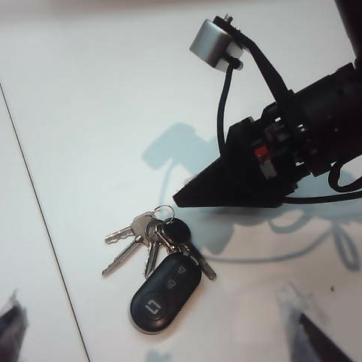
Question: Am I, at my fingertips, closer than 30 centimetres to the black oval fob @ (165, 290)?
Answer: yes

